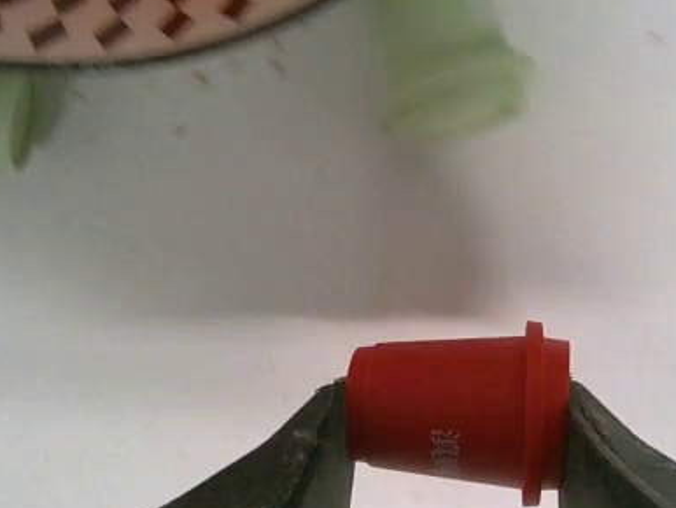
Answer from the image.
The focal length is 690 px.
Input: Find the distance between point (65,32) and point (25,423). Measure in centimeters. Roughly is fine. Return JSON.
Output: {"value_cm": 9}
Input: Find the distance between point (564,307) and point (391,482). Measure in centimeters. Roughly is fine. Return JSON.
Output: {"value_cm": 6}
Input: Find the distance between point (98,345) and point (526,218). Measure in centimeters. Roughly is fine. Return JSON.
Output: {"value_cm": 11}
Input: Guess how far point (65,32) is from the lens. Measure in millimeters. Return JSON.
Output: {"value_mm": 142}
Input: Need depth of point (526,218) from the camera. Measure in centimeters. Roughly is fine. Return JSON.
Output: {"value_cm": 16}
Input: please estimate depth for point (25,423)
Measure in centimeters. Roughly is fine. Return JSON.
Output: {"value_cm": 17}
